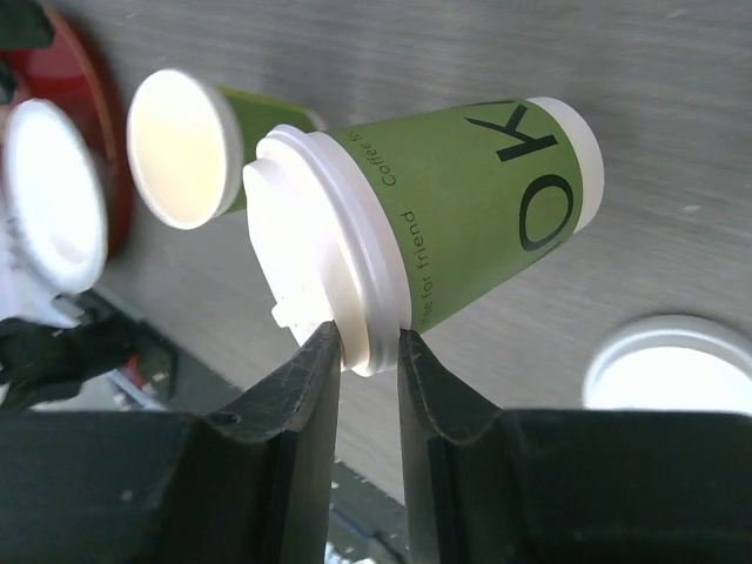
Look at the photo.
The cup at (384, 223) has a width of 7.0 cm.
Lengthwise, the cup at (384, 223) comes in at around 13.6 cm.
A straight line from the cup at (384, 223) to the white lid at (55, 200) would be 56.7 cm long.
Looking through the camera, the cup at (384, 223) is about 12.6 cm away.
